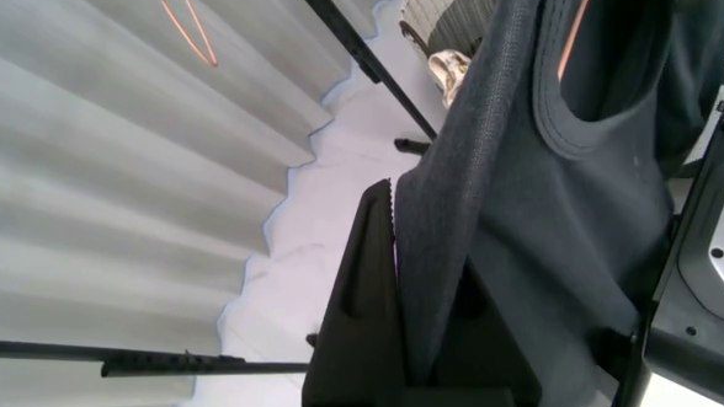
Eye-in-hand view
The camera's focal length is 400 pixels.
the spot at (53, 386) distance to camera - 1118 millimetres
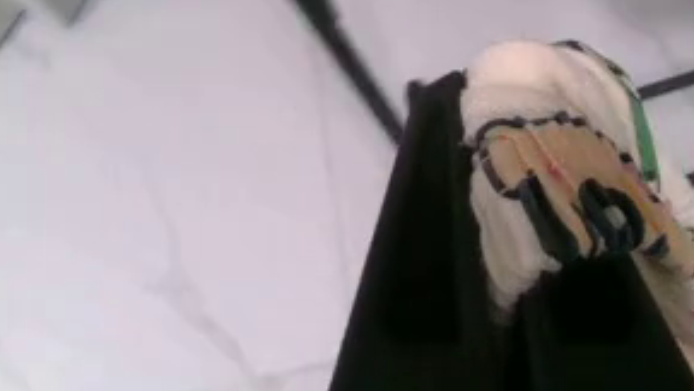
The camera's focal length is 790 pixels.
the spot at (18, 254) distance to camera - 1307 millimetres
